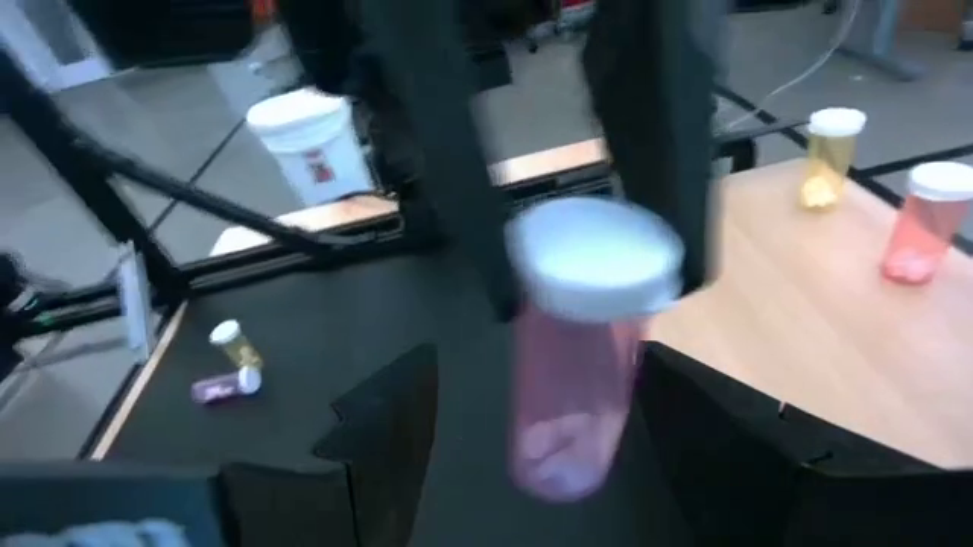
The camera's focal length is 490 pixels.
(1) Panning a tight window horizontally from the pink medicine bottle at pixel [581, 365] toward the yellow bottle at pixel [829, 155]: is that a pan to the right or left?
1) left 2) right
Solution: 2)
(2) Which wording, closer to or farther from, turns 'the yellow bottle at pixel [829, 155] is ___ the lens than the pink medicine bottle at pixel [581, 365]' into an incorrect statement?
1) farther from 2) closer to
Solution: 2)
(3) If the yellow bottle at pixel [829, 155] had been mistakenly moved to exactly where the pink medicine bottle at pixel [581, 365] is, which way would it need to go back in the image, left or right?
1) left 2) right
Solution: 2)
